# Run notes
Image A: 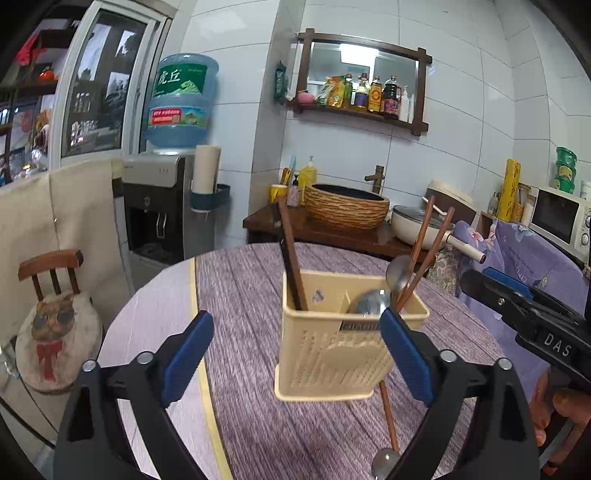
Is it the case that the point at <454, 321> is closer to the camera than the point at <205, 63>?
Yes.
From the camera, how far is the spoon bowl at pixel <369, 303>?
Approximately 202 mm.
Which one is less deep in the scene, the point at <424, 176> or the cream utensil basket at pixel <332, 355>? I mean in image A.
The cream utensil basket at pixel <332, 355>.
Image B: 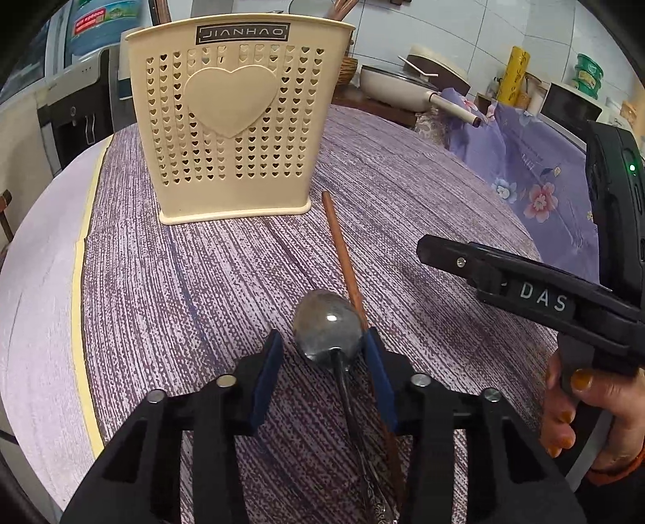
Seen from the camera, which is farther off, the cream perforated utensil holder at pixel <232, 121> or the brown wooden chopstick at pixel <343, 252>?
The brown wooden chopstick.
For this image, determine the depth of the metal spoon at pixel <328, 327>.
Approximately 114 mm.
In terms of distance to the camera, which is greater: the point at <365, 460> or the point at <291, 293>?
The point at <291, 293>.
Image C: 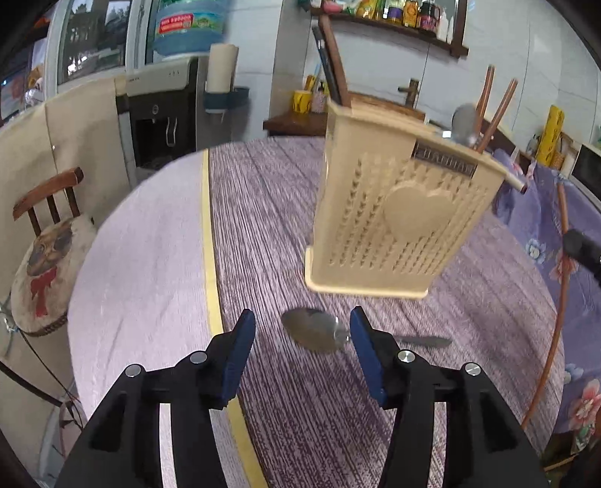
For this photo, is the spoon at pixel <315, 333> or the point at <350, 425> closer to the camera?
The point at <350, 425>.
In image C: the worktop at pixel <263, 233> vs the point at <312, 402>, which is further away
The worktop at pixel <263, 233>.
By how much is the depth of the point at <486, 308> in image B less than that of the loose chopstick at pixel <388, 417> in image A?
42 mm.
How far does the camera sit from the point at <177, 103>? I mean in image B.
Approximately 103 mm.
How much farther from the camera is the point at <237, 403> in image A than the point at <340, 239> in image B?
34 mm.
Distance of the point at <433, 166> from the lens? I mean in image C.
Approximately 123 mm.
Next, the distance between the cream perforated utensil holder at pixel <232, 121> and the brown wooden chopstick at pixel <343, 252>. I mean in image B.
Approximately 118 mm.
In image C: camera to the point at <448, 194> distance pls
Approximately 134 mm.
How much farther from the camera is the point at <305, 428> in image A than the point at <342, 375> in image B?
94 mm.
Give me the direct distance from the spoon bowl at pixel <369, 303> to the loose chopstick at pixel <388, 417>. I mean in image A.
Approximately 170 mm.
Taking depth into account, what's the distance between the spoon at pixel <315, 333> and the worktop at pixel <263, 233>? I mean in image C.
Approximately 130 mm.
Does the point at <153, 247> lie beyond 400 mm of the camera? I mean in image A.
Yes.
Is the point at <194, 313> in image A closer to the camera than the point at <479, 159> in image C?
No.
